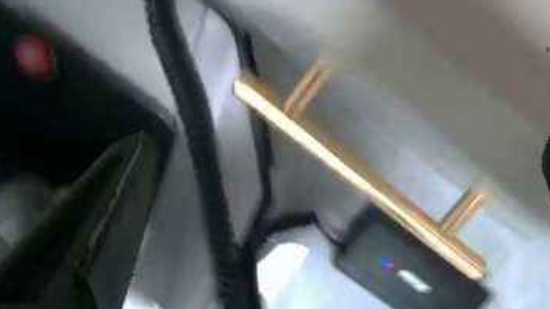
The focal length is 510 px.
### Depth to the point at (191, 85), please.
It's roughly 0.46 meters from the lens.

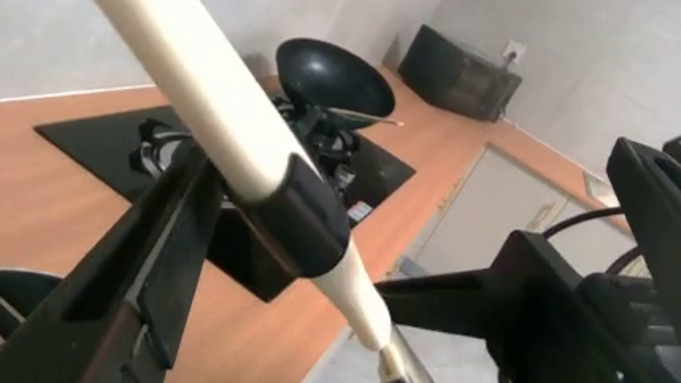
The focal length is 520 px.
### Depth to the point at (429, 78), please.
It's roughly 1.71 meters from the lens.

